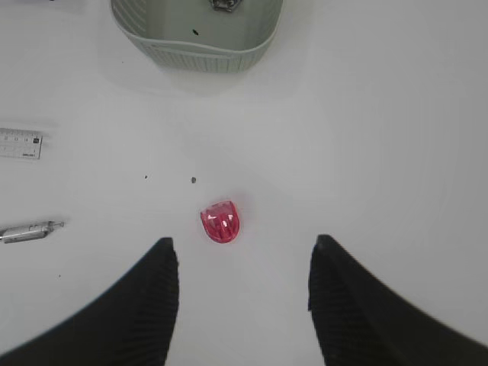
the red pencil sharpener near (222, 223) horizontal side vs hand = Left.
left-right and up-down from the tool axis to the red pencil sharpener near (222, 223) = Left: 1.6 cm, down: 13.5 cm.
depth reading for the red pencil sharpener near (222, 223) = 38.0 cm.
